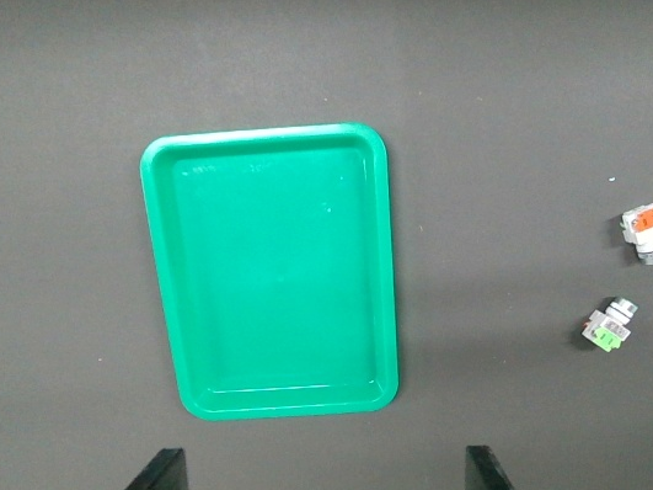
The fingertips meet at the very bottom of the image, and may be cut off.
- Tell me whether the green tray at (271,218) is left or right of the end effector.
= left
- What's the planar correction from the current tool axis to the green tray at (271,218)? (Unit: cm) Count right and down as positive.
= -9, -12
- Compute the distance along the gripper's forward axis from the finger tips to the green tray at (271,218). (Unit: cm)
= 39
